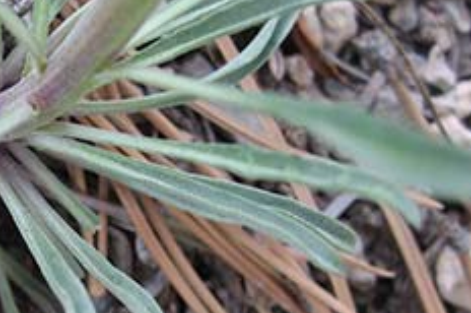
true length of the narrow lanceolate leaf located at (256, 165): 5.4 cm.
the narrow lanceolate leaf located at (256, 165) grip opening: 0.4 cm.
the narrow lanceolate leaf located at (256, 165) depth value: 23.3 cm.
